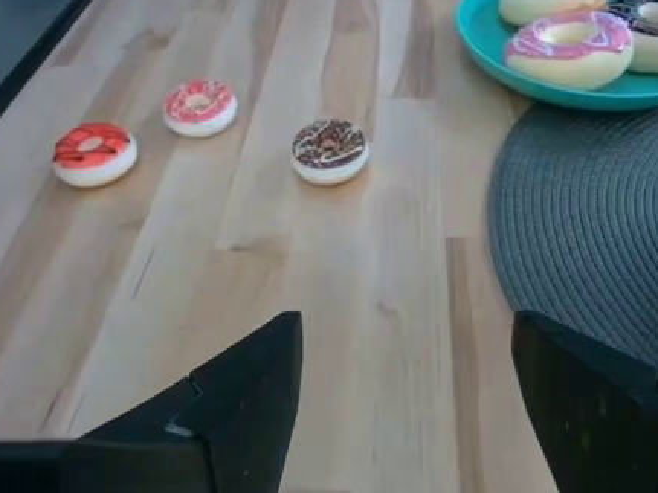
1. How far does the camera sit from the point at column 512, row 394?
22.0 centimeters
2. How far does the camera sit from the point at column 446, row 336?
24.1 centimeters
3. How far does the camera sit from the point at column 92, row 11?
47.5 centimeters
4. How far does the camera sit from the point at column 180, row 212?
30.7 centimeters
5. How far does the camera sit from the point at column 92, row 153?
31.7 centimeters
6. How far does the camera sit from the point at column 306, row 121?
35.2 centimeters
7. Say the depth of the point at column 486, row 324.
24.2 centimeters
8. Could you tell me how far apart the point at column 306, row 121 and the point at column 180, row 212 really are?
10.9 centimeters
